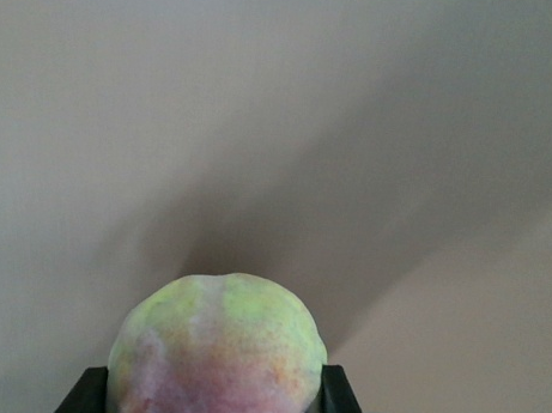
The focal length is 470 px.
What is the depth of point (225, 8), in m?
0.174
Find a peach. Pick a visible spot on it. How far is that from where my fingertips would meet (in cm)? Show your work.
Where the fingertips would meet: pixel (214, 382), depth: about 16.4 cm
Peach: pixel (219, 356), depth: about 12.9 cm
Forward = object depth - fingertip depth = 12.9 - 16.4 = -3.5 cm
Right of the fingertips: about 0.4 cm
Down from the fingertips: about -2.0 cm
Distance = sqrt(forward^2 + right^2 + down^2) = sqrt((-3.5)^2 + 0.4^2 + (-2.0)^2) = 4.1 cm
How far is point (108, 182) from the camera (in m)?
0.186
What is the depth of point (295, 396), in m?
0.130
